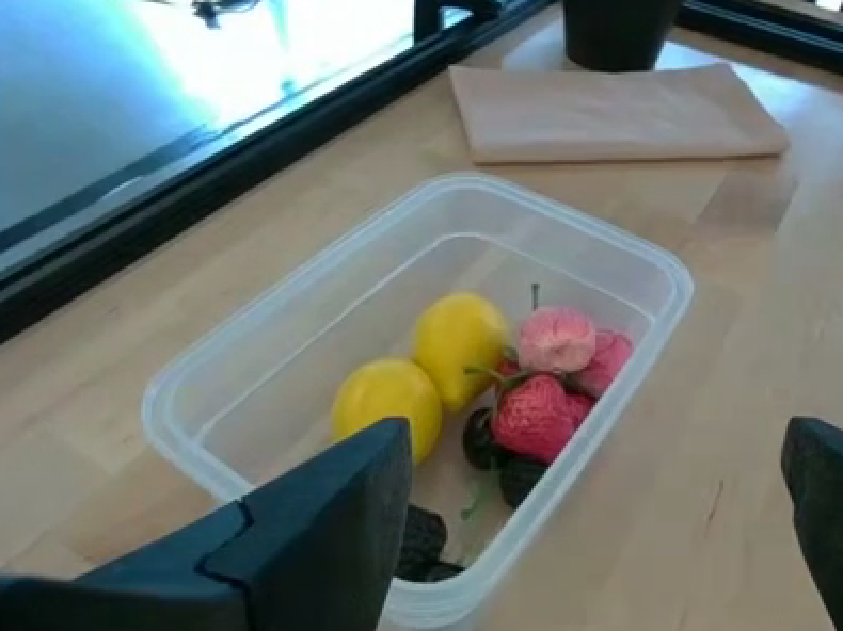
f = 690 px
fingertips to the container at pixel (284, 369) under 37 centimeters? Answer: Yes.
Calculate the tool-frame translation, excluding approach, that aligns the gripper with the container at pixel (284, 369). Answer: Left 9.5 centimeters, down 4.0 centimeters.
